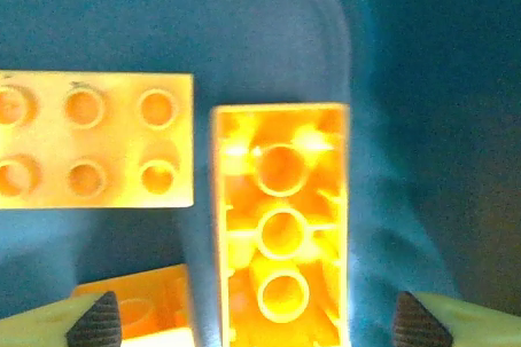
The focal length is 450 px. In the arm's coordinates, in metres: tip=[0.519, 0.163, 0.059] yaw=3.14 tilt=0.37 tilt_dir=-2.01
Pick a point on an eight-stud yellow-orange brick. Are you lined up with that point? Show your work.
Eight-stud yellow-orange brick: pixel (43, 156)
Spot straight below the gripper: (234, 249)
Offset right in the picture ≈ -0.046 m
Offset up in the picture ≈ 0.032 m
Picture right, in the arm's axes = (cos(yaw), sin(yaw)) = (cos(3.14), sin(3.14)) = (-1.000, 0.002)
Picture up, in the arm's axes = (-sin(yaw), cos(yaw)) = (-0.002, -1.000)
Move = offset right · picture right + offset up · picture up = -0.046 · (-1.000, 0.002) + 0.032 · (-0.002, -1.000) = (0.046, -0.032) m
New position = tip + move = (0.519, 0.163) + (0.046, -0.032) = (0.565, 0.131) m
Distance to move = √(0.046² + (-0.032)²) = 0.056 m
Lined up (within 0.02 m)? 0.056 ≥ 0.02, so no
